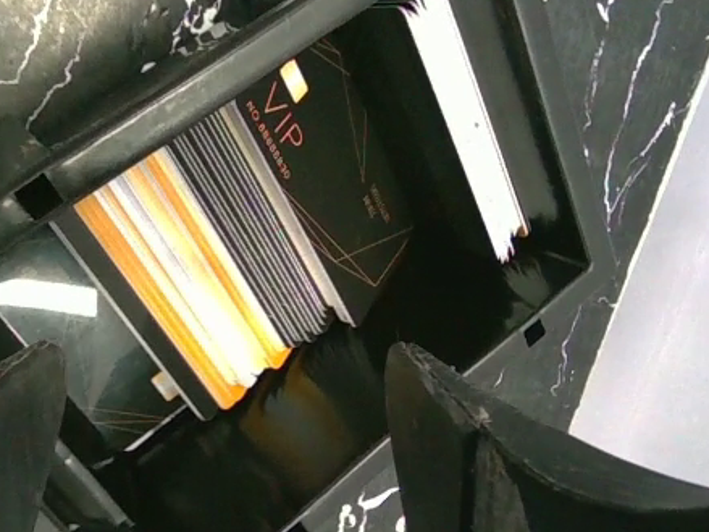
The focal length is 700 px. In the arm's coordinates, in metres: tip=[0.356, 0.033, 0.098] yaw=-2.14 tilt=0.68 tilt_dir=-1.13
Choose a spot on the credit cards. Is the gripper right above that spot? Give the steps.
Credit cards: pixel (218, 257)
Going straight down, the gripper lands at: (148, 280)
Offset right in the image ≈ 0.021 m
Offset up in the image ≈ 0.004 m
Image right, in the arm's axes = (cos(yaw), sin(yaw)) = (cos(-2.14), sin(-2.14)) = (-0.539, -0.842)
Image up, in the arm's axes = (-sin(yaw), cos(yaw)) = (0.842, -0.539)
Move = offset right × image right + offset up × image up = 0.021 × (-0.539, -0.842) + 0.004 × (0.842, -0.539) = (-0.008, -0.020) m
Target = tip + move = (0.356, 0.033) + (-0.008, -0.020) = (0.348, 0.013) m
Length of the move = √((-0.008)² + (-0.020)²) = 0.022 m
Lined up (within 0.02 m)? 0.022 ≥ 0.02, so no
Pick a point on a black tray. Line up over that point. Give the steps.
Black tray: pixel (541, 186)
Going straight down, the gripper lands at: (148, 280)
Offset right in the image ≈ 0.106 m
Offset up in the image ≈ 0.025 m
Image right, in the arm's axes = (cos(yaw), sin(yaw)) = (cos(-2.14), sin(-2.14)) = (-0.539, -0.842)
Image up, in the arm's axes = (-sin(yaw), cos(yaw)) = (0.842, -0.539)
Move = offset right × image right + offset up × image up = 0.106 × (-0.539, -0.842) + 0.025 × (0.842, -0.539) = (-0.036, -0.103) m
Target = tip + move = (0.356, 0.033) + (-0.036, -0.103) = (0.320, -0.070) m
Length of the move = √((-0.036)² + (-0.103)²) = 0.109 m
Lined up to begin with (within 0.02 m)? 0.109 ≥ 0.02, so no
